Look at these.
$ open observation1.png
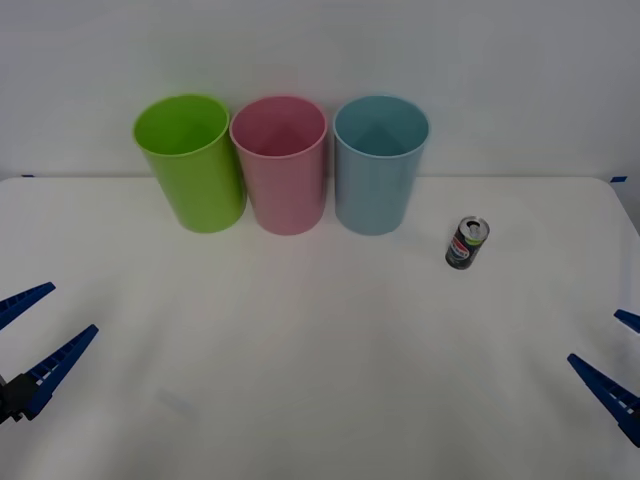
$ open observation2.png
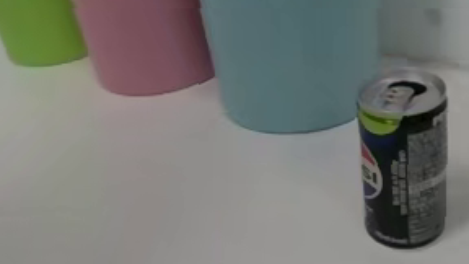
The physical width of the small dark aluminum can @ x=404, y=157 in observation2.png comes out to 5.0 cm.
